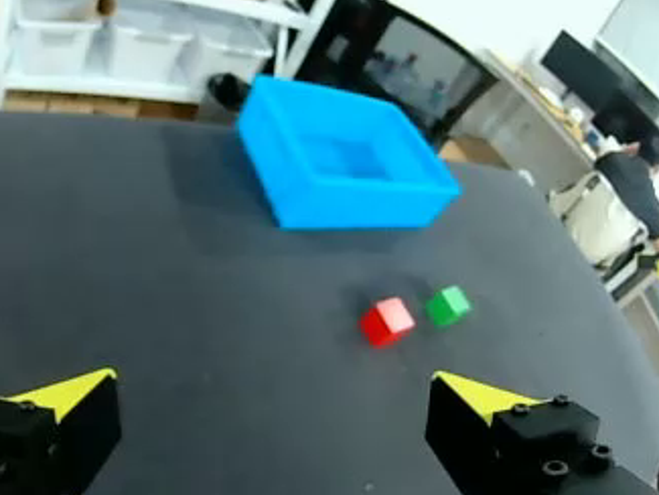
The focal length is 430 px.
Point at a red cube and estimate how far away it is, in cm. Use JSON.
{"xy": [388, 321], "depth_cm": 34.7}
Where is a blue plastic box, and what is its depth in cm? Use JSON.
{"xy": [343, 161], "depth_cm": 54.2}
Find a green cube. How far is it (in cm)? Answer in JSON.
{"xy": [447, 307], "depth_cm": 40.0}
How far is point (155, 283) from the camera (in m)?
0.306
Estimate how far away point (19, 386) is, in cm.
20.9
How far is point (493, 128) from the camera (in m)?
3.160
